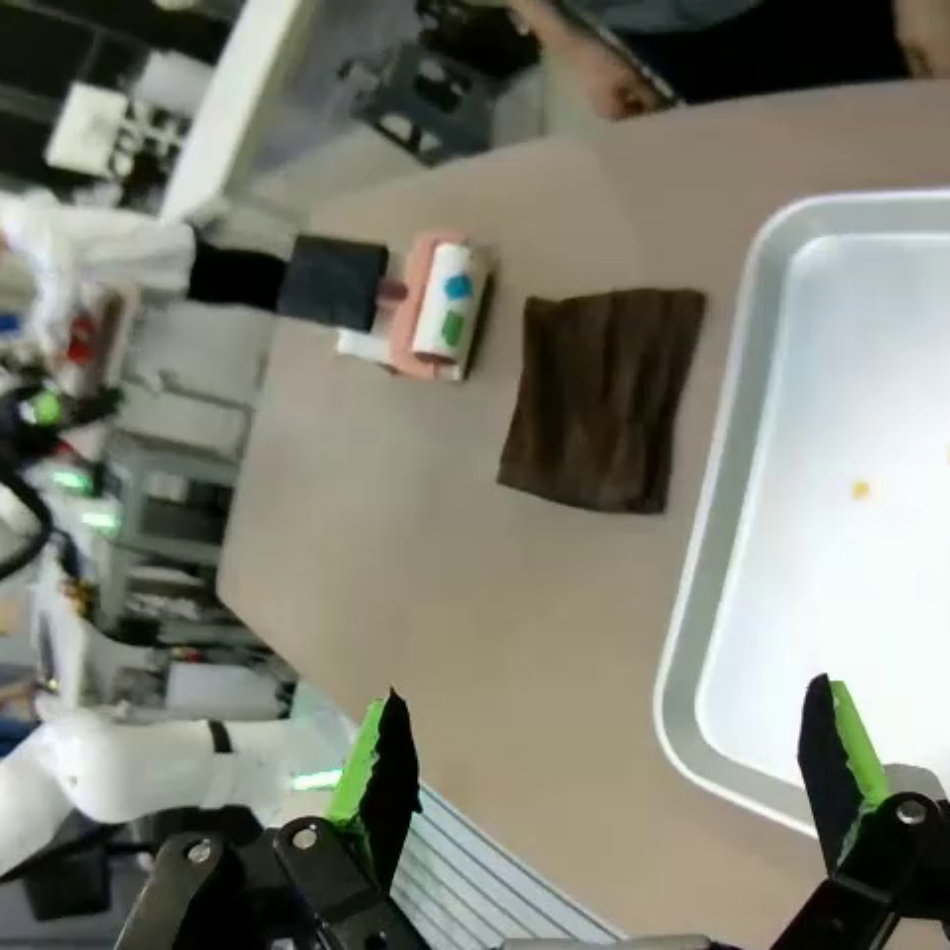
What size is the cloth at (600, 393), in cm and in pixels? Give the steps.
Actual span ≈ 16.1 cm
Edge pixels: (582, 508), (617, 291)
Span in pixels = √((617 - 582)² + (508 - 291)²) = 220 px
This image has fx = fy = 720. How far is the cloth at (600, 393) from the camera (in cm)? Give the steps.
Depth = focal length × actual span / span in pixels = 720 × 16.1 / 220 = 52.7 cm
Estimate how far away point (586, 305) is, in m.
0.528
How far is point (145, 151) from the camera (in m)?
4.211
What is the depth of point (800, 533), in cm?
38.2
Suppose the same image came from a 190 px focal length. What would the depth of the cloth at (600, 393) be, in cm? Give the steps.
Depth = focal length × actual span / span in pixels = 190 × 16.1 / 220 = 13.9 cm
